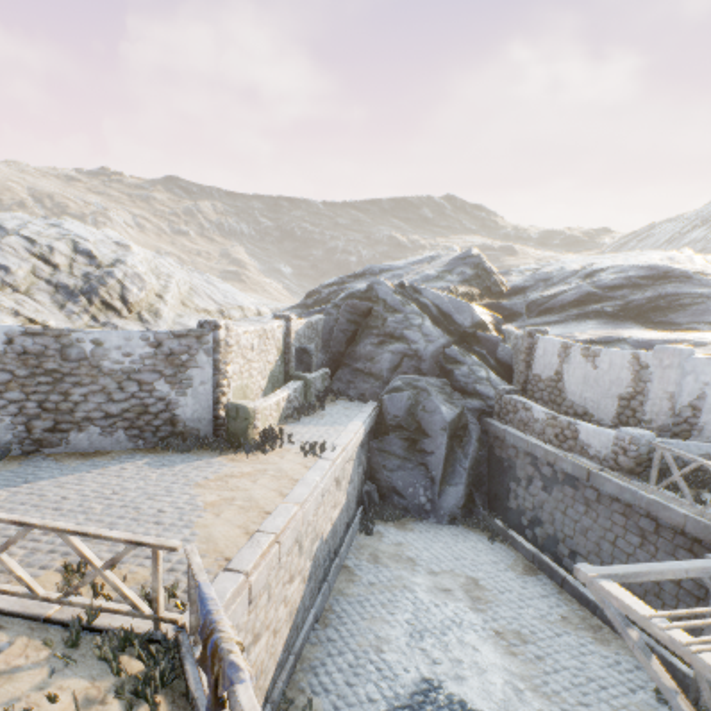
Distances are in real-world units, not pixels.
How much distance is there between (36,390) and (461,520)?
519 inches

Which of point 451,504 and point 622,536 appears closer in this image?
point 622,536

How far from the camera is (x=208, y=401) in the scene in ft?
48.2

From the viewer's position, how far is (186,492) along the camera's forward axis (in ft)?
36.8

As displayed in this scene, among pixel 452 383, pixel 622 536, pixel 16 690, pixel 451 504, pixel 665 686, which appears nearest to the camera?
pixel 16 690

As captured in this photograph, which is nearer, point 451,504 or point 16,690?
point 16,690

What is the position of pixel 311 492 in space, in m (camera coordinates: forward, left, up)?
(11.57, 0.92, -2.89)

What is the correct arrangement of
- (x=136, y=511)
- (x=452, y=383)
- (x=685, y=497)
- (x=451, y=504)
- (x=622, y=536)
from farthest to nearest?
(x=452, y=383), (x=451, y=504), (x=622, y=536), (x=685, y=497), (x=136, y=511)

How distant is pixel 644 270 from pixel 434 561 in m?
21.0

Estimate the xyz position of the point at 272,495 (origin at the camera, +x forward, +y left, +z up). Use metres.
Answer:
(11.31, 1.70, -2.91)

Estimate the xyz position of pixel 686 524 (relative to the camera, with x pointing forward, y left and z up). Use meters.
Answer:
(11.76, -6.89, -3.58)

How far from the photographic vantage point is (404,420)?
20291mm

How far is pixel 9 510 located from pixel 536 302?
84.3ft

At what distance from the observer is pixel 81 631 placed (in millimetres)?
6078

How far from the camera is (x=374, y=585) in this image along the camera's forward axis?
1430 cm

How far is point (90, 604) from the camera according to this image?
21.3ft

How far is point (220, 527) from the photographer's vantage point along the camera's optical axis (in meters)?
9.57

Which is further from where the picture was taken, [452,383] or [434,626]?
[452,383]

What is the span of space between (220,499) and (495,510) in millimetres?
11008

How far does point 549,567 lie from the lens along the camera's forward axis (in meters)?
15.3

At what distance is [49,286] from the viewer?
1974cm

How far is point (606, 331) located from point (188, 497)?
19.9m

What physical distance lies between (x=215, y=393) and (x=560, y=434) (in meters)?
9.89
